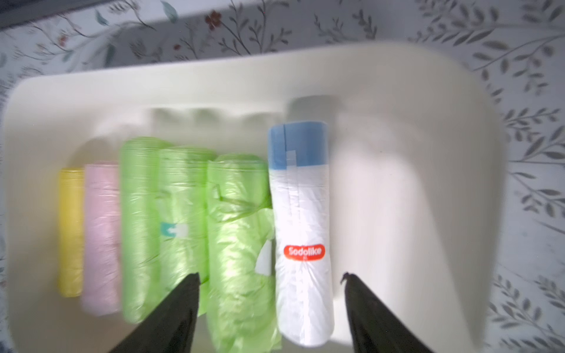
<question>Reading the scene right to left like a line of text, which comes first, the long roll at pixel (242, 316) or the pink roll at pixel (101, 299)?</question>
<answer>the long roll</answer>
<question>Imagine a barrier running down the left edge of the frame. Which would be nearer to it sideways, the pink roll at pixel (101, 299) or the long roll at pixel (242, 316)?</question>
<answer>the pink roll</answer>
